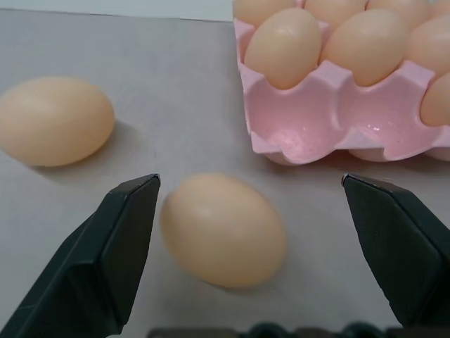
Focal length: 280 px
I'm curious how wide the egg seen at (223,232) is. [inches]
1.9 inches
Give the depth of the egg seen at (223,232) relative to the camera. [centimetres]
8.9 centimetres
